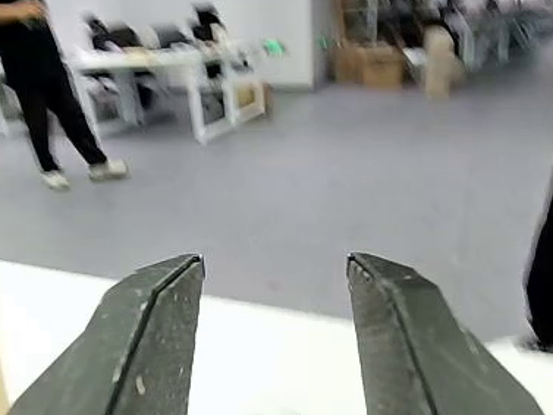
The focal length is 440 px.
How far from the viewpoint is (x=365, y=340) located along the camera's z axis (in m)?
0.082

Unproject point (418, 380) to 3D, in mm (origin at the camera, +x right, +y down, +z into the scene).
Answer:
(19, 23, 58)

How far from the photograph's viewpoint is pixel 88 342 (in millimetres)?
64

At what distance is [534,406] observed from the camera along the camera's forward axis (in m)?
0.055

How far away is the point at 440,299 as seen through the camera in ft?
0.230

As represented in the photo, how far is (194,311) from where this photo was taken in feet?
0.292

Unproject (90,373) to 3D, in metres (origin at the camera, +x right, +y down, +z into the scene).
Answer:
(-0.025, 0.022, 0.059)

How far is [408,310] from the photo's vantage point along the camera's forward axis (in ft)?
0.224

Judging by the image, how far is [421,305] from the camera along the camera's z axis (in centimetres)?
6.9

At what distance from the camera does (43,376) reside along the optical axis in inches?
2.34

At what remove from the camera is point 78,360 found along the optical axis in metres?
0.061

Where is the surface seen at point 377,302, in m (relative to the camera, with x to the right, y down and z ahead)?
(0.018, 0.017, 0.076)
